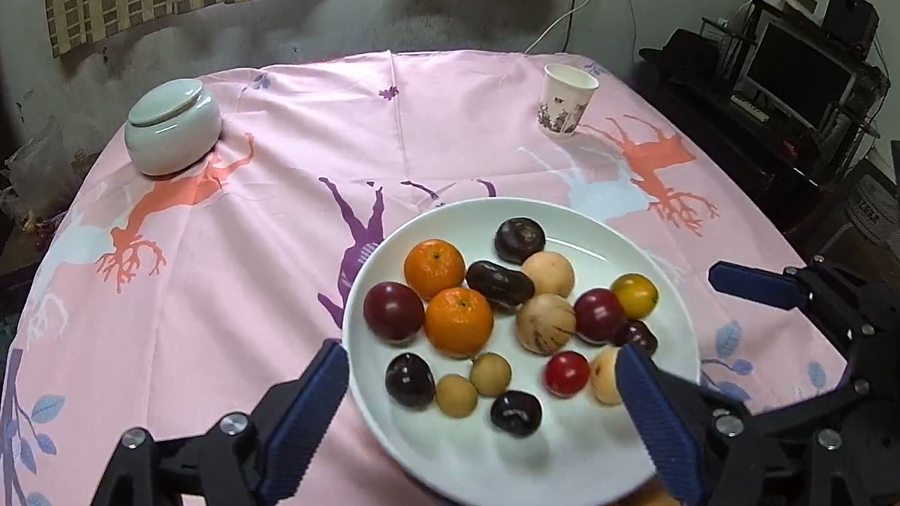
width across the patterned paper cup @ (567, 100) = 5.8 cm
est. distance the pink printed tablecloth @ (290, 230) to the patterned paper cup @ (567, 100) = 34.8 cm
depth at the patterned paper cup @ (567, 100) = 45.4 cm
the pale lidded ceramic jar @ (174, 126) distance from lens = 33.2 cm
